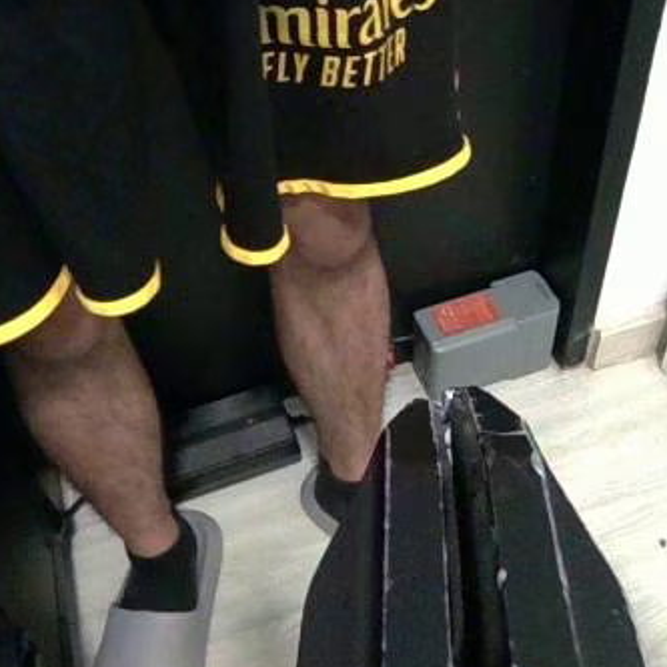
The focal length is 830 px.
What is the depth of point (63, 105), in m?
0.375
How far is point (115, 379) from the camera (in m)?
0.627
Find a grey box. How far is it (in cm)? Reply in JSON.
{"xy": [481, 337], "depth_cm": 99.3}
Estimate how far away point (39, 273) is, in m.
0.438
